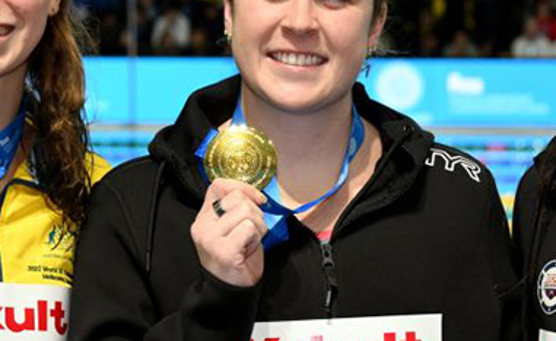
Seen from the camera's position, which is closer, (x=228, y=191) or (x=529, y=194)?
(x=228, y=191)

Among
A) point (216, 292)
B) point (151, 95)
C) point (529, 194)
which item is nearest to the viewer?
point (216, 292)

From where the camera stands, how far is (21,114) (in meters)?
2.46

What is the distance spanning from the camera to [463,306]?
2.19 metres

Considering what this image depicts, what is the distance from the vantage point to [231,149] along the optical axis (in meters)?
2.10

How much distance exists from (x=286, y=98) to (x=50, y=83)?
555 millimetres

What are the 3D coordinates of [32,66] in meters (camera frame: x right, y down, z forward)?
(-0.45, -0.19, 2.56)

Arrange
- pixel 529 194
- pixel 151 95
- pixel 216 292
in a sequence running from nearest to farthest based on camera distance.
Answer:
pixel 216 292 < pixel 529 194 < pixel 151 95

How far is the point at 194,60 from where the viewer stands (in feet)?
47.0

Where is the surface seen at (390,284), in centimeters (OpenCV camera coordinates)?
(18, 18, 216)

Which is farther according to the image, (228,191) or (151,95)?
(151,95)

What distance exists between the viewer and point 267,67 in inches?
86.5

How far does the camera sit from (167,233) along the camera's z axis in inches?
86.1

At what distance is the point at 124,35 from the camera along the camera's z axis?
16.0m

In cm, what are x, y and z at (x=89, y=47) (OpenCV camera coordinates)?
(-38, -25, 277)

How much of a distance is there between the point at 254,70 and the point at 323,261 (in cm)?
32

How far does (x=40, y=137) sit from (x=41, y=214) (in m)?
0.16

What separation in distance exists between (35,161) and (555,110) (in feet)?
39.1

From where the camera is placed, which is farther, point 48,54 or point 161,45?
point 161,45

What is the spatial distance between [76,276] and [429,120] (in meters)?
12.1

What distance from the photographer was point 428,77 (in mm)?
14139

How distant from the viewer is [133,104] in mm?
14184

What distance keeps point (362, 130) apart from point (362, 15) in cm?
23
